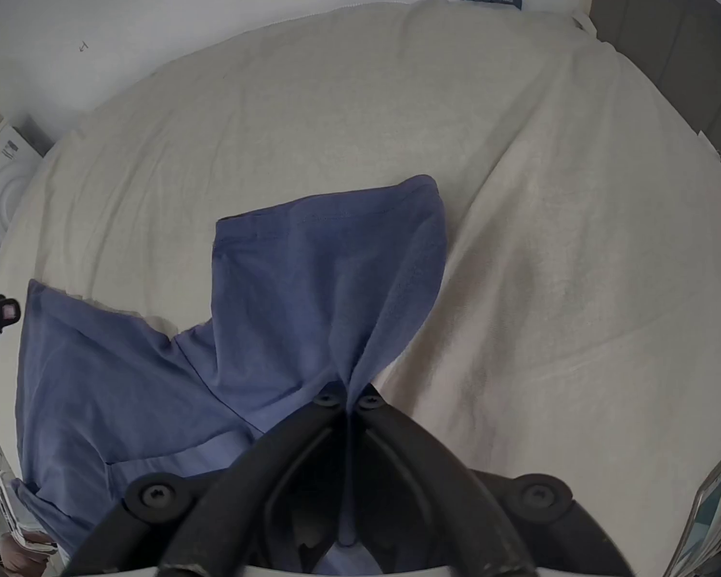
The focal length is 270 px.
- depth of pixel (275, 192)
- Estimated at 20.9 centimetres.
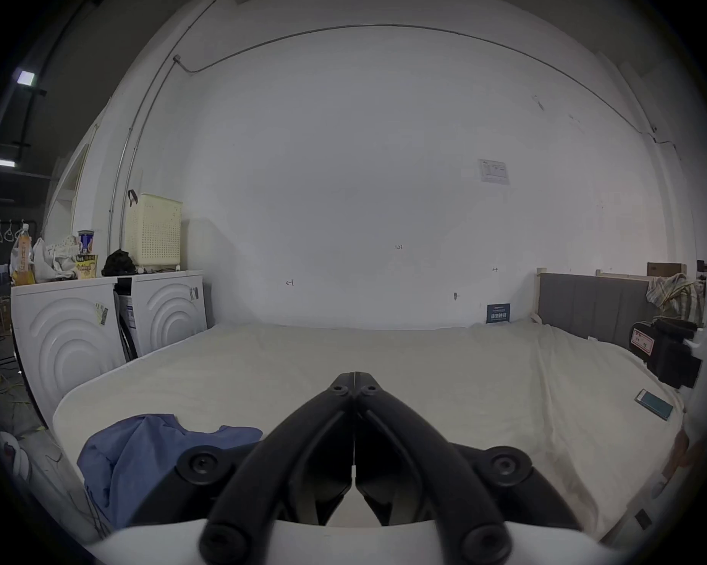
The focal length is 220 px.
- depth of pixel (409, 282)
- Estimated at 120.0 centimetres.
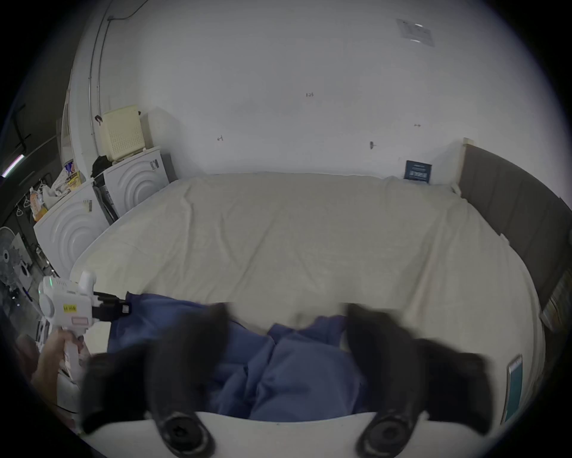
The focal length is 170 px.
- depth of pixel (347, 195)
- Estimated at 63.1 centimetres.
